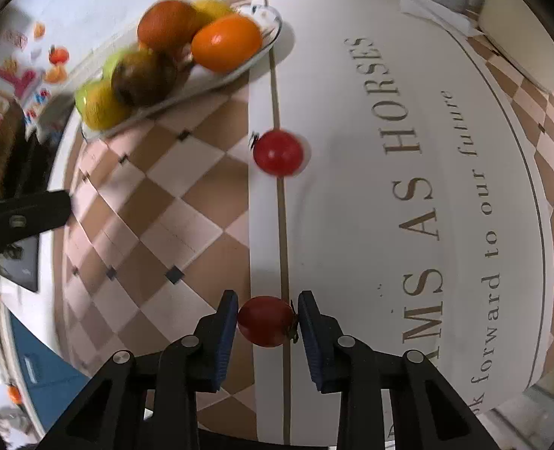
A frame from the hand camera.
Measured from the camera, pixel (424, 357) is 5.7cm away.
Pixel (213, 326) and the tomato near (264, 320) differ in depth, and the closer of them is pixel (213, 326).
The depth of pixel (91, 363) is 16.8cm.
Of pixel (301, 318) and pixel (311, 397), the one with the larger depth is pixel (311, 397).
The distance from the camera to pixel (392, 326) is 12.0cm.
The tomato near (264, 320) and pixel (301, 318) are 2.0cm apart.
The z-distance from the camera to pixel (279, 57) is 17.9cm.
